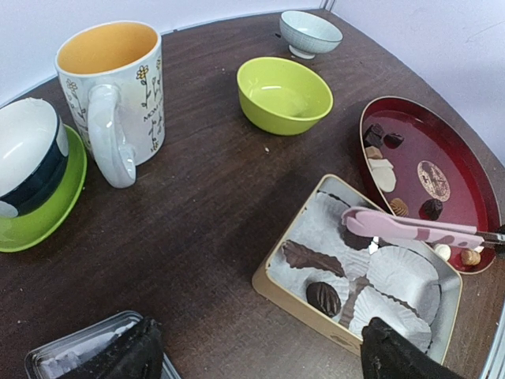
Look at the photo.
Which half of the photo would a careless crop have to discard to lose the mug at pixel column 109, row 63, left or right? -> Left
Does the mug appear somewhere other than left of the photo's centre? -> No
To look directly at the red plate at pixel column 434, row 157, should a person facing the camera head-on turn right or left? -> Left
